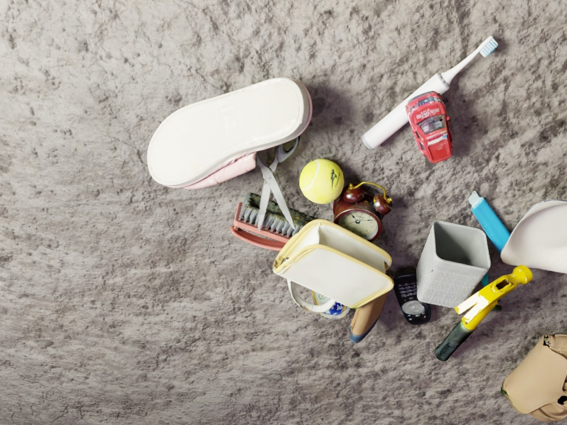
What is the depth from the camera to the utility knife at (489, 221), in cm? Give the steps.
Edge pixels: (469, 195), (505, 244)
Physical size across the view ≈ 9.7 cm
Size in pixels = √((505 − 469)² + (244 − 195)²) = 61 px
Focal length ≈ 560 px
Depth = focal length × physical size ÷ size in pixels = 560 × 9.7 ÷ 61 = 89.0 cm
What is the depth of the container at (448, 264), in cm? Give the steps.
Edge pixels: (453, 222), (453, 308)
Physical size across the view ≈ 13.8 cm
Size in pixels = 308 − 222 = 86 px
Depth = focal length × physical size ÷ size in pixels = 560 × 13.8 ÷ 86 = 89.9 cm
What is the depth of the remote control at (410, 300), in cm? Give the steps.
Edge pixels: (401, 274), (422, 324)
Physical size across the view ≈ 9.6 cm
Size in pixels = √((422 − 401)² + (324 − 274)²) = 54 px
Depth = focal length × physical size ÷ size in pixels = 560 × 9.6 ÷ 54 = 99.6 cm
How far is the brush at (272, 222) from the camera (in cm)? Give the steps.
Edge pixels: (238, 204), (299, 230)
Physical size across the view ≈ 10.6 cm
Size in pixels = √((299 − 238)² + (230 − 204)²) = 66 px
Depth = focal length × physical size ÷ size in pixels = 560 × 10.6 ÷ 66 = 89.9 cm
